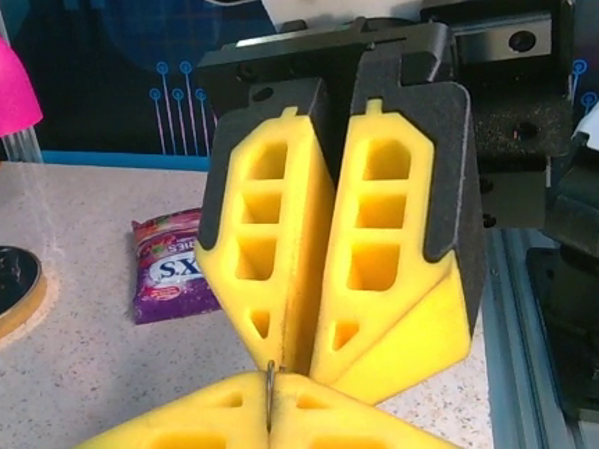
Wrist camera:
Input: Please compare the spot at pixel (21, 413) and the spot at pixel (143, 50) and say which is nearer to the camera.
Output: Closer: the spot at pixel (21, 413)
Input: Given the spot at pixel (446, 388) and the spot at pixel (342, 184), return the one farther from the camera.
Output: The spot at pixel (446, 388), I'd say.
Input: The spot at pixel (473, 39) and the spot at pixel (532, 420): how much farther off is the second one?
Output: Something like 24.7 cm.
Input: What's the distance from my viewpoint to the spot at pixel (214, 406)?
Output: Close to 7.9 cm.
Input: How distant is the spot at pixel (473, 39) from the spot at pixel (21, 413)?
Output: About 40.4 cm apart.
